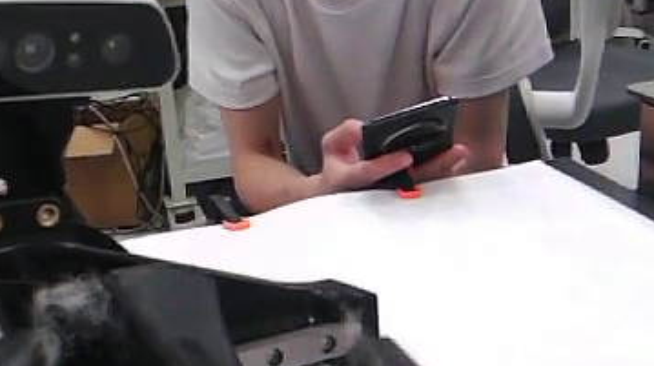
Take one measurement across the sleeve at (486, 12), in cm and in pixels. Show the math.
Actual span ≈ 11.0 cm
Edge pixels: (443, 22), (539, 0)
Apparent span = sqrt((539 - 443)^2 + (22 - 0)^2) = 98 px
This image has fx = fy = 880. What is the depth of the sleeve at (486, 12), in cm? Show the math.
Distance from the camera = focal length * actual span / apparent span = 880 * 11.0 / 98 = 98.8 cm
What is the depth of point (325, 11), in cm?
93.6
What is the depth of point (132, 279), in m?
0.17
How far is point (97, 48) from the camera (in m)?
0.20
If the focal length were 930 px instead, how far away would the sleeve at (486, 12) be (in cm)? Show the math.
Distance from the camera = focal length * actual span / apparent span = 930 * 11.0 / 98 = 104.4 cm
